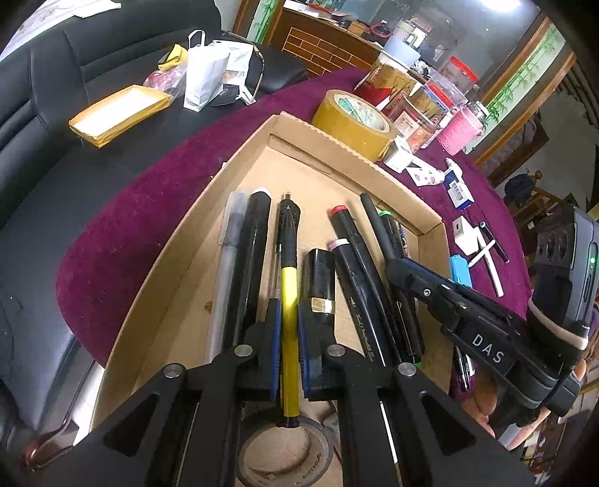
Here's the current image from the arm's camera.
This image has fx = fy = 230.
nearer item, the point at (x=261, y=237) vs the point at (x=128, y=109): the point at (x=261, y=237)
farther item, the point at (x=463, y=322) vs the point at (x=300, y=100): the point at (x=300, y=100)
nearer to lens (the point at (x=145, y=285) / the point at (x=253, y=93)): the point at (x=145, y=285)
